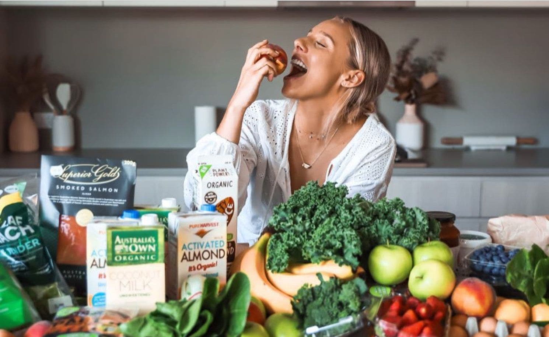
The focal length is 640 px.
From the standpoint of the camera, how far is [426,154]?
11.2 ft

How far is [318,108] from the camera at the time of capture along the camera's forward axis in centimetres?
209

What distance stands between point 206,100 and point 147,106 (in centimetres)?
34

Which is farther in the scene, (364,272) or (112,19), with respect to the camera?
(112,19)

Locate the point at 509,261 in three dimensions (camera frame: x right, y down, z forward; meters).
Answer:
(0.48, 0.19, 1.32)

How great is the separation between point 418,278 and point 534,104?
9.11 ft

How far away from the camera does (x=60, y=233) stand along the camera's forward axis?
1.20 metres

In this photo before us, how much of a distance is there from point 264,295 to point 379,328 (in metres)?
0.27

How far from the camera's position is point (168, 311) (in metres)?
0.99

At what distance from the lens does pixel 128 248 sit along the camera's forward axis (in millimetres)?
1031

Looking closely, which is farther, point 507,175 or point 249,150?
point 507,175

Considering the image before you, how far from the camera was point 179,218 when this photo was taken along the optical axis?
112 centimetres

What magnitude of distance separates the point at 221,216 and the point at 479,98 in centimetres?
283

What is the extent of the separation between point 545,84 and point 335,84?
6.86ft

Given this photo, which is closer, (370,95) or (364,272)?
(364,272)

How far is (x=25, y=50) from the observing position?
350 centimetres

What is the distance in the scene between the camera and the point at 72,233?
120cm

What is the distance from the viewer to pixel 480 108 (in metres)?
3.64

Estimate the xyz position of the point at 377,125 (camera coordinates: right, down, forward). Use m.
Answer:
(0.34, -0.14, 2.12)

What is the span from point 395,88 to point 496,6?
665 millimetres

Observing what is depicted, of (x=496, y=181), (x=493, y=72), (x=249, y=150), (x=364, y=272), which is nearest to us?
(x=364, y=272)

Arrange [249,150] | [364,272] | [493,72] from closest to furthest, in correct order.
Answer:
[364,272] < [249,150] < [493,72]

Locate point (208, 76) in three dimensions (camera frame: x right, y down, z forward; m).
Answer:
(-0.37, -0.51, 3.58)
